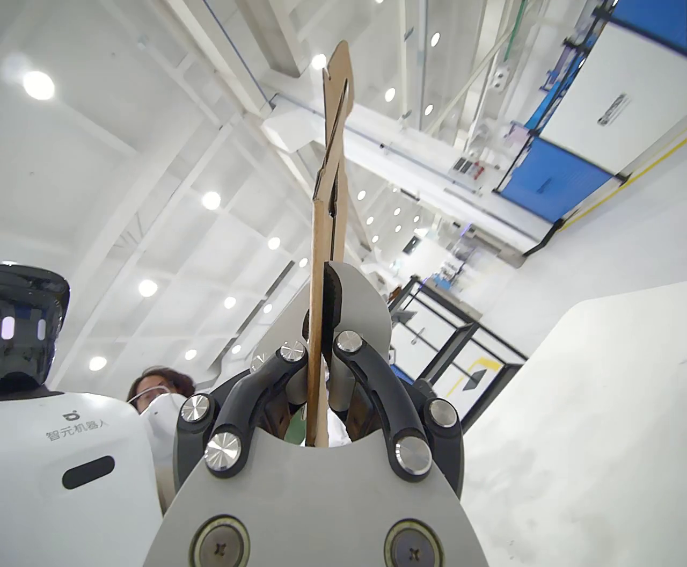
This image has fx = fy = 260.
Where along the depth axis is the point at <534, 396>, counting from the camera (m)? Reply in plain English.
I'd say 0.48 m.
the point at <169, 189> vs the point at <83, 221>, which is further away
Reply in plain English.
The point at <169, 189> is the more distant one.
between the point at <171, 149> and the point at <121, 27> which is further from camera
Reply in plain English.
The point at <171, 149>, I'd say.
